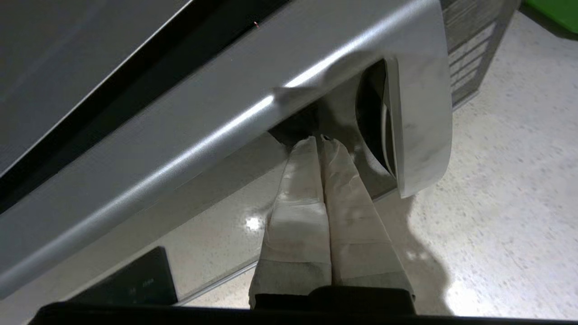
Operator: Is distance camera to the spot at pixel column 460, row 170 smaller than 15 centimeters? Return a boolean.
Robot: false
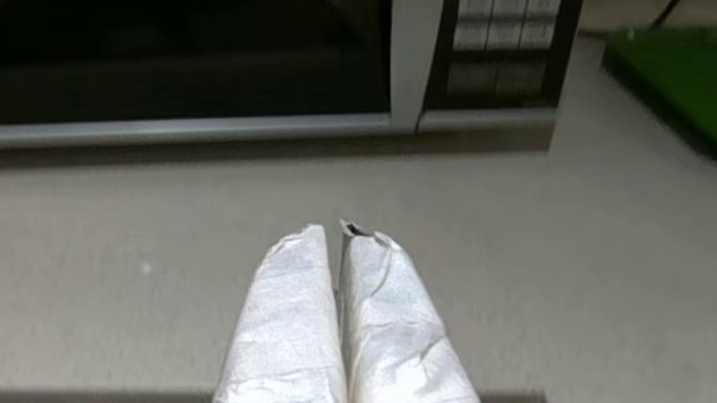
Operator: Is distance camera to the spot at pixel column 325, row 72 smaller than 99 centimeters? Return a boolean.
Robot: true
